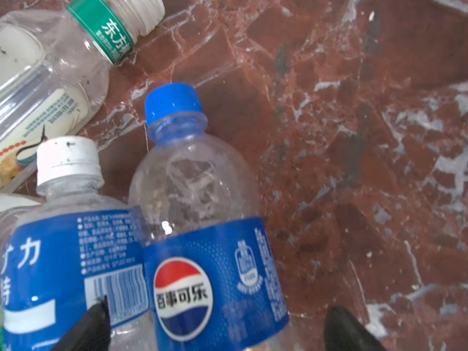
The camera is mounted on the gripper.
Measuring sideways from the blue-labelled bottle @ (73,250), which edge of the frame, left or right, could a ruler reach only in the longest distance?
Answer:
right
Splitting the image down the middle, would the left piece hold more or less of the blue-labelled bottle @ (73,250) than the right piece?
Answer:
more
